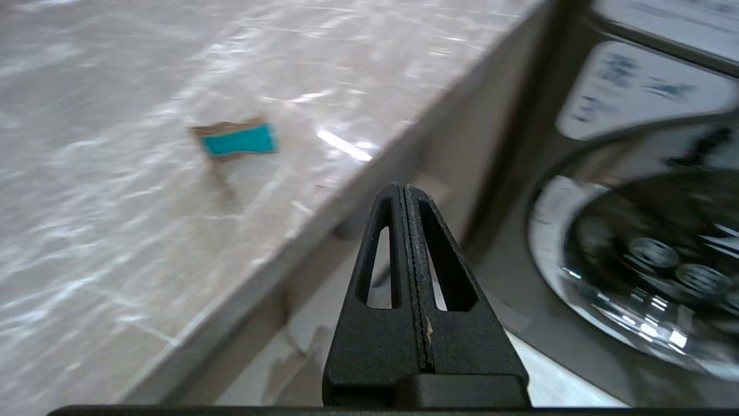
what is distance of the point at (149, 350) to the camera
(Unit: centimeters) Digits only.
23.3
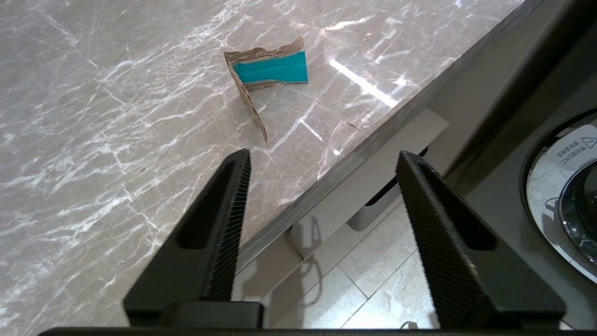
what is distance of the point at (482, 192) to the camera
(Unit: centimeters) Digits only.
74.8
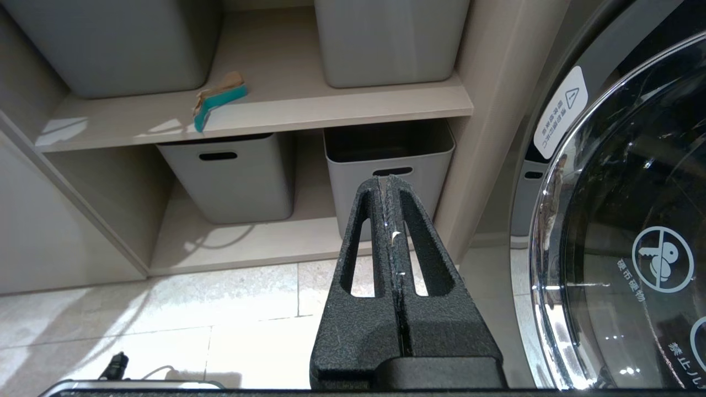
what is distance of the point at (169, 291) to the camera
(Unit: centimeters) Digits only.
86.6
